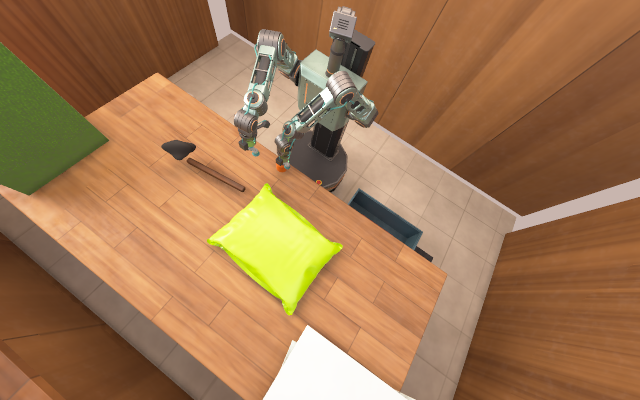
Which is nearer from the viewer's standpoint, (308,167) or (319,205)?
(319,205)

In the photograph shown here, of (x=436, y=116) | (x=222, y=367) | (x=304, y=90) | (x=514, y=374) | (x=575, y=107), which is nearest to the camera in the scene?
(x=222, y=367)

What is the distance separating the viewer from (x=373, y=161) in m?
2.331

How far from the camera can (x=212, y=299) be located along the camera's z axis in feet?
3.321

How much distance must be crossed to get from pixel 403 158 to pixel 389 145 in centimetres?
19.9

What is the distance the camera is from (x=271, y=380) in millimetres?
937

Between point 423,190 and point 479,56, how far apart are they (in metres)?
1.133

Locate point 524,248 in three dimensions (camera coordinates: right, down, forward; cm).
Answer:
(169.7, 40.2, 193.1)

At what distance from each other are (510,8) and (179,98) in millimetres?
1989

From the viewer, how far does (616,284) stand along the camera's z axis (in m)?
1.239

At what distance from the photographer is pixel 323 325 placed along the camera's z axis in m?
1.040

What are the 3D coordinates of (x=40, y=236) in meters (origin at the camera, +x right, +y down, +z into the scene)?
(-1.985, 0.259, 1.653)

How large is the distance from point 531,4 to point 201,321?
231.8 centimetres

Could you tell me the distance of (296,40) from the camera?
2327 mm

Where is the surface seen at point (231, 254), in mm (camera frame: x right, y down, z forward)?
(-404, 249, 1064)

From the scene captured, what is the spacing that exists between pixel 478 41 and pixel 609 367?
6.204ft

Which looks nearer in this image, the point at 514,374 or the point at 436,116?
the point at 514,374

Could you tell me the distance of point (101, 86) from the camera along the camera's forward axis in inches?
74.81

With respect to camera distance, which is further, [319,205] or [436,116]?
[436,116]

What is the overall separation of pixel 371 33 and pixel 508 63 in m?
0.996

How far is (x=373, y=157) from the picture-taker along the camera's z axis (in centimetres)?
235.0

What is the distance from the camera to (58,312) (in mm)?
1315

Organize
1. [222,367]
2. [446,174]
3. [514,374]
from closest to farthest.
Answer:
[222,367]
[514,374]
[446,174]
